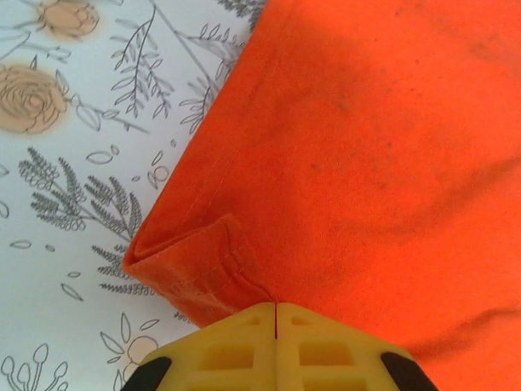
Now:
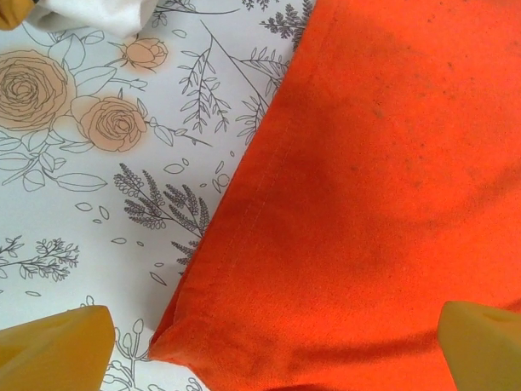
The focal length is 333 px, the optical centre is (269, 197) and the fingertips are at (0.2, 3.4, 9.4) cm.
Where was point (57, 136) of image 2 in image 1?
out of view
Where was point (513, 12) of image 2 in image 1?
[480, 14]
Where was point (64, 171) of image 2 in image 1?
out of view
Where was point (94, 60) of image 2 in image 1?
[1, 20]
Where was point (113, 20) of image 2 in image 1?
out of view
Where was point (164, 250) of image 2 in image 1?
[82, 256]
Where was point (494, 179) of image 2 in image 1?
[462, 183]
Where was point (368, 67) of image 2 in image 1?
[332, 57]
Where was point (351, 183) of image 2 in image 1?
[311, 182]
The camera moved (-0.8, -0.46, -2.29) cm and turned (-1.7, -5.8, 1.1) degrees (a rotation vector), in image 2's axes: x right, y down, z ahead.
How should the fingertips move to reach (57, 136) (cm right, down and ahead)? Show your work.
In image 1: out of view, so can't triangulate
Estimated depth ≈ 14.8 cm
Right of the camera = (x - centre x) × depth / focal length = (57 - 269) × 14.8 / 333 = -9.4 cm
Down from the camera = (y - centre y) × depth / focal length = (136 - 197) × 14.8 / 333 = -2.7 cm
From the fingertips = (right, down, depth) - fingertips = (-9.4, -2.7, 14.8) - (0.2, 3.4, 9.4) = (-9.6, -6.1, 5.4) cm
Would closing now pinch that exact spot? no
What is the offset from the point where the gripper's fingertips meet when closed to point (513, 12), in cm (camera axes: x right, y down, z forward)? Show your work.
In image 1: (480, 14)
Lens distortion: small
Corrected for the turn = (480, 14) rotated by (1.7, 5.8, -1.1) degrees = (531, -18)
Parallax in y = -18 - 12 = -30 px
Pixels from centre = -18 - 197 = -215 px
Depth = (focal length × move down - pixels from centre × move ahead) / parallax = (333 × (-0.46) - (-215) × (-2.29)) / (-30) = (-153.18 - 492.35) / (-30) = -645.53 / (-30) = 21.5 cm
Right of the camera ≈ 16.0 cm
Down from the camera ≈ -12.1 cm
From the fingertips = (right, down, depth) - fingertips = (16.0, -12.1, 21.5) - (0.2, 3.4, 9.4) = (15.8, -15.5, 12.1) cm
Would closing now pinch that exact spot? no
